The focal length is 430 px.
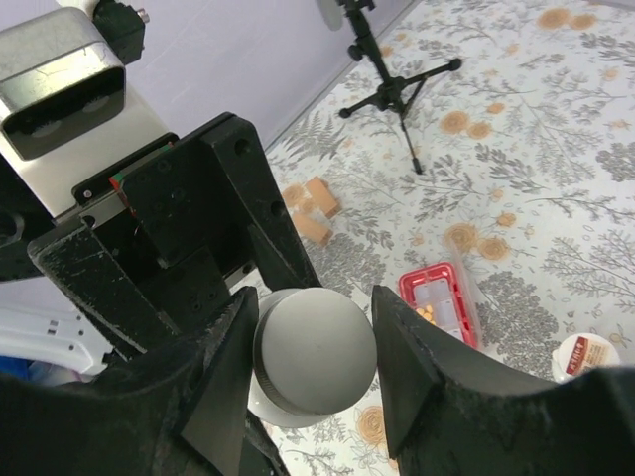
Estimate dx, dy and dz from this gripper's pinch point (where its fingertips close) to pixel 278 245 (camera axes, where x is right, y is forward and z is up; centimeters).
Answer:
(-1.7, 4.5, 1.7)

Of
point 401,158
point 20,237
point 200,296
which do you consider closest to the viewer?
point 200,296

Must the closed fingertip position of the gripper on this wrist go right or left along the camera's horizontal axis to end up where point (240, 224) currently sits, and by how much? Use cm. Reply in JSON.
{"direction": "left", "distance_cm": 3.7}

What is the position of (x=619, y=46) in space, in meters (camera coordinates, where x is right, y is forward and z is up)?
(0.378, 0.534, 0.240)

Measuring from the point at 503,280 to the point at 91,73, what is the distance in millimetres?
448

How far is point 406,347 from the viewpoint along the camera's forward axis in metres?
0.092

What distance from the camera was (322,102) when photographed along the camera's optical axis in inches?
29.73

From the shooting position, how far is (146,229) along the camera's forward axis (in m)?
0.183

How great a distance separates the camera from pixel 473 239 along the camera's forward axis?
510mm

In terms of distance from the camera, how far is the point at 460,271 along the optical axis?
0.499 m

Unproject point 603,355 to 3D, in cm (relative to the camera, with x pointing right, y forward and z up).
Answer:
(20.7, 30.7, -8.5)

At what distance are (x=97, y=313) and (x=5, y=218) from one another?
0.138 m

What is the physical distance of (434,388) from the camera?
7.0cm

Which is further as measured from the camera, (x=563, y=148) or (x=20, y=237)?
(x=563, y=148)

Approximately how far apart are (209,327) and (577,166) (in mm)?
515

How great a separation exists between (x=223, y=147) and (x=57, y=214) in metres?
0.071

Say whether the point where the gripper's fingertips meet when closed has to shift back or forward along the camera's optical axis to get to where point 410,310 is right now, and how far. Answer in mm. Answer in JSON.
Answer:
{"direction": "back", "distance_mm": 34}

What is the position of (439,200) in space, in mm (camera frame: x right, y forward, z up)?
(157, 556, 48)

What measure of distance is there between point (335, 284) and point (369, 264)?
52 millimetres

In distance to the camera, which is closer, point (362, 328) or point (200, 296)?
point (362, 328)

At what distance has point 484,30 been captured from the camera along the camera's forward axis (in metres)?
0.654

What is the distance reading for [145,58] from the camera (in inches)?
25.61

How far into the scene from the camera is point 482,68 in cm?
62.0

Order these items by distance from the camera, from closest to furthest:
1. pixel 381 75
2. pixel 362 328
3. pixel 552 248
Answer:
pixel 362 328, pixel 552 248, pixel 381 75

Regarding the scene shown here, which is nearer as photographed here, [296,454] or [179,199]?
[179,199]

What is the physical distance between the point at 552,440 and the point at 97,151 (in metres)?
0.175

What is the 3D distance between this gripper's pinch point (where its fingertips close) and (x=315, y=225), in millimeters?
474
